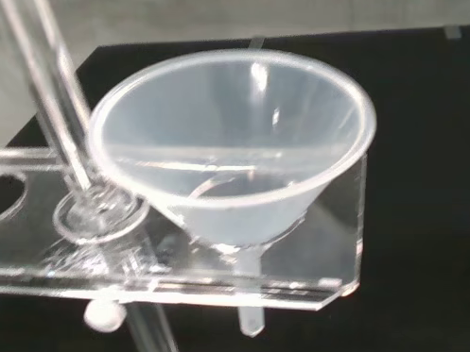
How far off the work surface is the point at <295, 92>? 8.5 inches
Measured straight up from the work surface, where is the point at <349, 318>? 0.0 inches
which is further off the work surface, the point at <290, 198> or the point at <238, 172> The point at <290, 198>
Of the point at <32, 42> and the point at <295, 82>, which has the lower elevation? The point at <295, 82>
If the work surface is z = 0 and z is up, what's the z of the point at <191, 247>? 7.3 inches
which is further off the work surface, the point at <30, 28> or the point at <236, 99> The point at <30, 28>
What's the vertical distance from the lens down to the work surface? 12.4 inches
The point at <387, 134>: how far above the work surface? 0.0 inches
